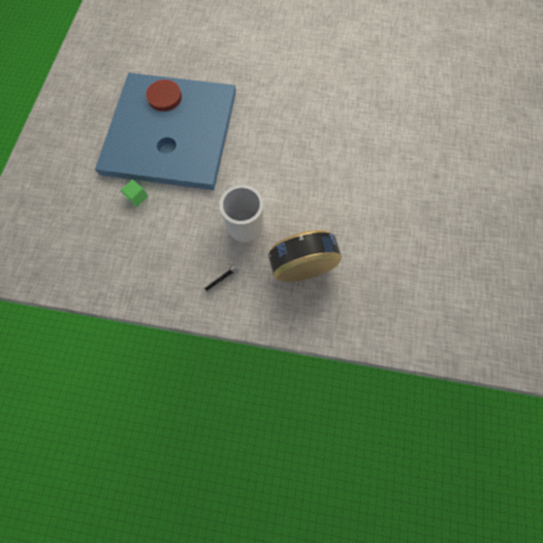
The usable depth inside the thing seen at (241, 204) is 5.5 centimetres.
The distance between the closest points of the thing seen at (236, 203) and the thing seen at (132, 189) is 12.0 centimetres.
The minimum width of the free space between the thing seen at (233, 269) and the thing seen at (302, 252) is 4.7 centimetres.
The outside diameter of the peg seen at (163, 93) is 5.2 centimetres.
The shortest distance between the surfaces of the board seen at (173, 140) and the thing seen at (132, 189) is 1.2 centimetres.
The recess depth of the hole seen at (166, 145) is 1.3 centimetres.
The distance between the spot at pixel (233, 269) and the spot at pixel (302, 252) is 11.0 centimetres.
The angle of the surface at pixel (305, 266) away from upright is 1°.
